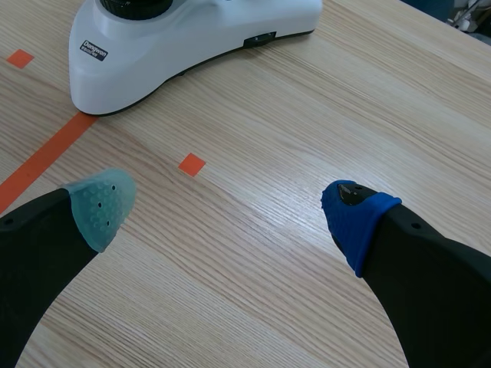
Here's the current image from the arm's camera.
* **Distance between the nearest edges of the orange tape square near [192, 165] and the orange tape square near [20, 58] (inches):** 8 in
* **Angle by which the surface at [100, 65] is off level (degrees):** 21°
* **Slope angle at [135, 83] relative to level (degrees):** 82°
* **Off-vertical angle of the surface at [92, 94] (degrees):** 27°
